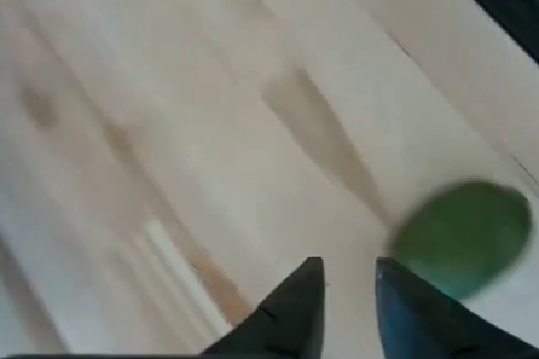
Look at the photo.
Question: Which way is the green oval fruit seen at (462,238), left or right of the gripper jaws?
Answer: Right

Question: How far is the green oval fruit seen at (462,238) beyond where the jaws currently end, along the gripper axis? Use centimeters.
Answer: Around 9.4 cm

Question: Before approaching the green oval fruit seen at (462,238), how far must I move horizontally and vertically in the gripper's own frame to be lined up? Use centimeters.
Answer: Right: 6.6 cm, then down: 3.0 cm

